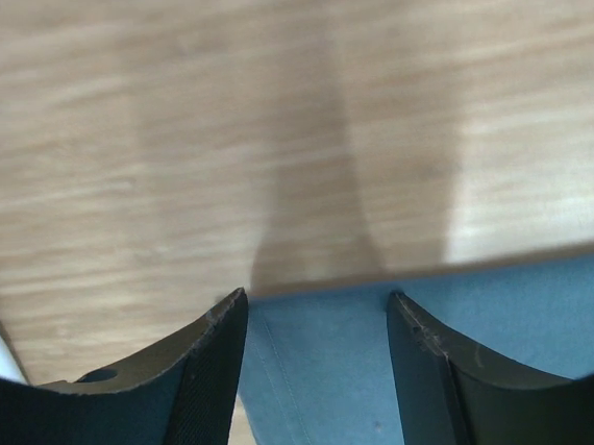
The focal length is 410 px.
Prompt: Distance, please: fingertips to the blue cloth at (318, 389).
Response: 48 mm

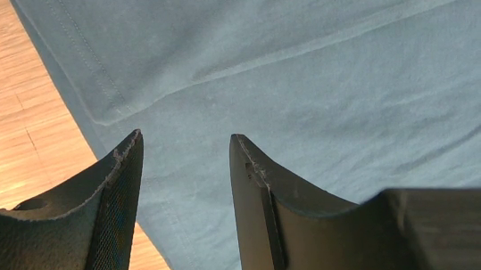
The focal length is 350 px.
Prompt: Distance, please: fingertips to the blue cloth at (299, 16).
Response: 105 mm

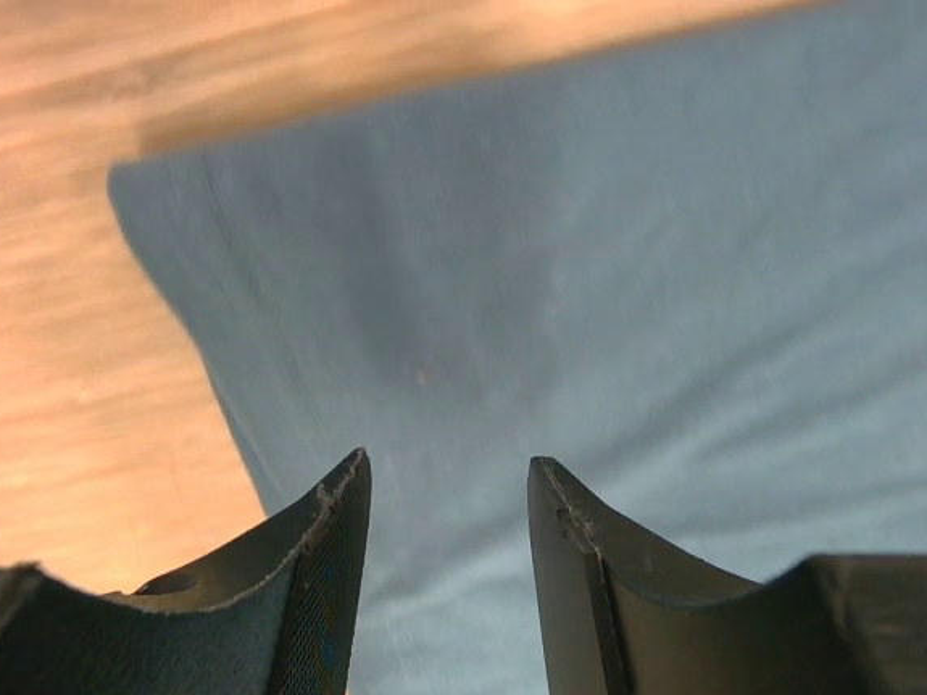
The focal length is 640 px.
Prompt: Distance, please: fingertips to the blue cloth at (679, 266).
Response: 77 mm

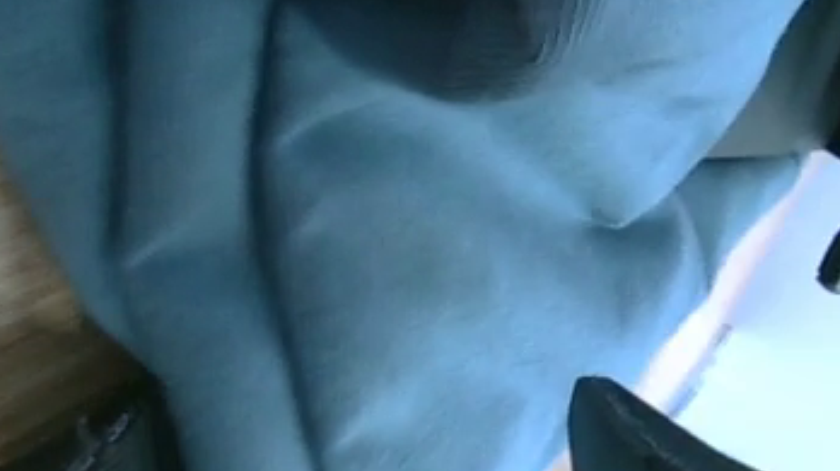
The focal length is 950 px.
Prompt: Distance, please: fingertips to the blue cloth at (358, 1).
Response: 66 mm

